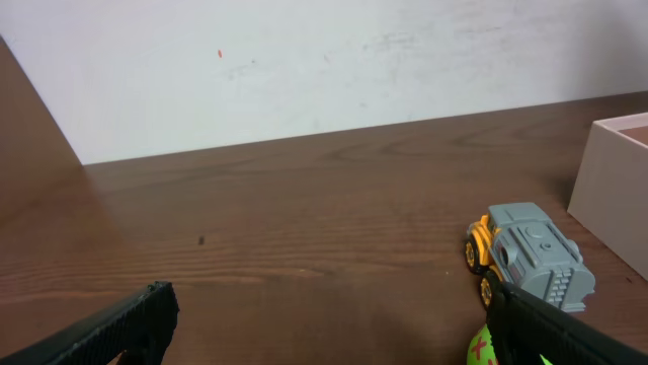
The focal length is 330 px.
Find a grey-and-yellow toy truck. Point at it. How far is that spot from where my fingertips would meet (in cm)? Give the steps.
Where the fingertips would meet: at (323, 299), depth ≈ 9.5 cm
Grey-and-yellow toy truck: at (518, 247), depth ≈ 23.0 cm
Ahead = object depth − fingertip depth = 23.0 − 9.5 = 13.5 cm
Right of the fingertips ≈ 13.6 cm
Down from the fingertips ≈ 1.2 cm
Distance = √(ahead² + right² + down²) = √(13.5² + 13.6² + 1.2²) = 19.2 cm
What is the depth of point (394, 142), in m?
0.537
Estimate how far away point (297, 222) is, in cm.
39.8
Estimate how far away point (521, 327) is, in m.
0.082
